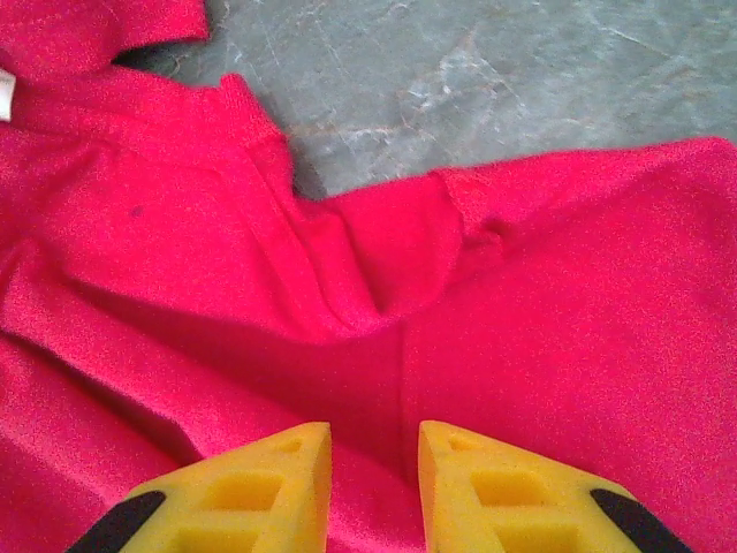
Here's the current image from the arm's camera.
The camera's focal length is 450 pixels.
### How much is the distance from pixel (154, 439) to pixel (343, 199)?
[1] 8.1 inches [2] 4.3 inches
2

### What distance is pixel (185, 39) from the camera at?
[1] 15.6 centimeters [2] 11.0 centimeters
1

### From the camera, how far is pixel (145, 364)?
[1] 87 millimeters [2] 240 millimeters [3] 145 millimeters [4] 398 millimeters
3

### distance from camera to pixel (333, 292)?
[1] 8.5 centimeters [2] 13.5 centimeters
2

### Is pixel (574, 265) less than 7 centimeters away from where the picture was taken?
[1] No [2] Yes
1

